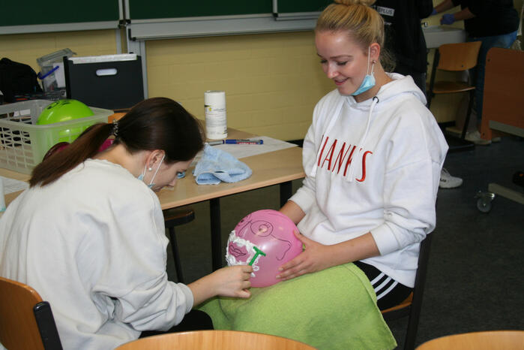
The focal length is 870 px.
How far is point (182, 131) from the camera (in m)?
2.613
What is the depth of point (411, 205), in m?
2.795
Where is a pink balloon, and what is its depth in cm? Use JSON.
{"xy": [263, 245], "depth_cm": 279.0}
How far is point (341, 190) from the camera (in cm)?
299.6
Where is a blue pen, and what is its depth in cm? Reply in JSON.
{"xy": [237, 142], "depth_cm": 365.4}
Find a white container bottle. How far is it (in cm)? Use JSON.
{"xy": [215, 115], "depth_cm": 368.1}
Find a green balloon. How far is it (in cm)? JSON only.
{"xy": [64, 112], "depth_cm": 320.8}
